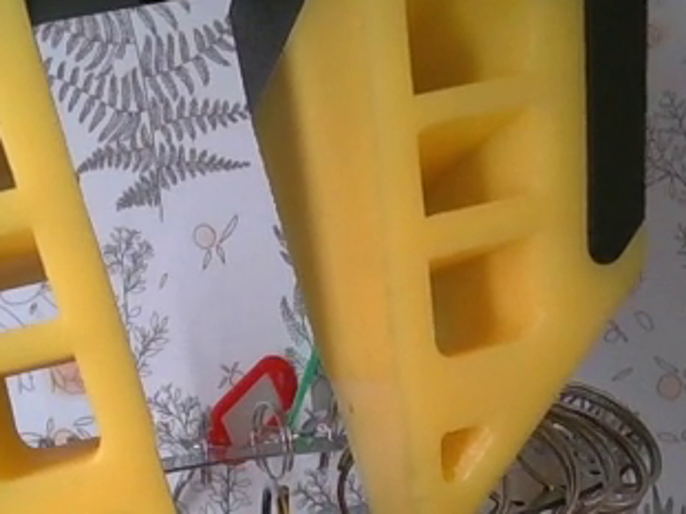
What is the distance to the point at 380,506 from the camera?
9.0 cm

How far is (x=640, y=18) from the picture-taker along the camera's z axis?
0.077 meters

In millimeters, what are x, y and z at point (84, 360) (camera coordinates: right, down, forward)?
(-21, 8, 68)

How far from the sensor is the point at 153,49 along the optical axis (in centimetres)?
31.4

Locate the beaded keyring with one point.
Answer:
(576, 457)

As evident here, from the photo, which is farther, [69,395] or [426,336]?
[69,395]

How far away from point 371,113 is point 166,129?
0.250 meters

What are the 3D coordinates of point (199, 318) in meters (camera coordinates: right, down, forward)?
(-0.051, 0.022, 0.303)

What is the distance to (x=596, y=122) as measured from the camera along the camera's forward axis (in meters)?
0.078

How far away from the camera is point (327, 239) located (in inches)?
3.70

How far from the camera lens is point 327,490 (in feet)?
0.981

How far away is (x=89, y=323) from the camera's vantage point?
0.222 feet

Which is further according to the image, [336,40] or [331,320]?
[331,320]

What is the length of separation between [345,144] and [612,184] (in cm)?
2.4

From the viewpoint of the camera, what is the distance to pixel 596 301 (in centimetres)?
8.3

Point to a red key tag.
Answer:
[250, 402]

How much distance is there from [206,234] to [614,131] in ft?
0.789

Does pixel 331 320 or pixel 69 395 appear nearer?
pixel 331 320

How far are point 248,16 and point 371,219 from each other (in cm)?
4.9
